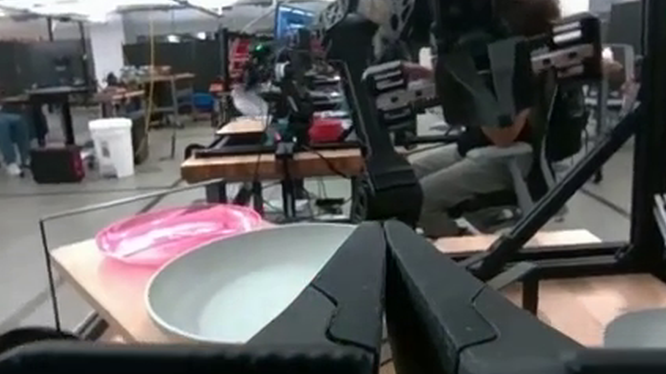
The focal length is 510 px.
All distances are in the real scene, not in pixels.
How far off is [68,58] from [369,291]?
585.4 cm

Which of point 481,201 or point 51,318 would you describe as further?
point 51,318

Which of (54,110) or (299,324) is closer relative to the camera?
(299,324)

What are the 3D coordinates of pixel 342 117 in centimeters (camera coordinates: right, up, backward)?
(3.8, 28.2, -203.0)

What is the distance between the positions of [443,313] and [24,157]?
234.14 inches

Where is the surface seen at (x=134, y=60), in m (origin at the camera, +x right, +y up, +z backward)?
(-2.097, 1.343, -5.332)

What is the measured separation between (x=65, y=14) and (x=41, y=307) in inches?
140.76

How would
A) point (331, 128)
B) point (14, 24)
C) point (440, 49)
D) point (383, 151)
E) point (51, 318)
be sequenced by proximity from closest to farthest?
point (440, 49), point (383, 151), point (331, 128), point (51, 318), point (14, 24)

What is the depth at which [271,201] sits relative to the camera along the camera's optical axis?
9.284 ft

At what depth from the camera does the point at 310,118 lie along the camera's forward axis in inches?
74.39

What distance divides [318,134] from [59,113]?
432.5 centimetres

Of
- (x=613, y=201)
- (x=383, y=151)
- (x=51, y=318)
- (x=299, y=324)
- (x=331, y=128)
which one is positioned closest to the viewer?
(x=299, y=324)

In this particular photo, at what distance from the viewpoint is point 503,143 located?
1.998 metres

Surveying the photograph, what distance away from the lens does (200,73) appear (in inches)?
213.87

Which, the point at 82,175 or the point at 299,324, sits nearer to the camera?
the point at 299,324

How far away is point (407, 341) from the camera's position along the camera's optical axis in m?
0.083

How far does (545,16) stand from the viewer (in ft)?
1.323

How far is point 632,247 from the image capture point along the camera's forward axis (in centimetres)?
70.0

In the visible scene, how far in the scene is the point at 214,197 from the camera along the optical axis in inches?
69.26

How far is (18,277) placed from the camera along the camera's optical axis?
2.999 m

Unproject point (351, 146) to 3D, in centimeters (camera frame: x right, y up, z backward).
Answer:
(6.8, 14.6, -182.5)

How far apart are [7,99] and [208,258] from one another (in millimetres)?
5579

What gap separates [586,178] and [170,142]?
5.424 m
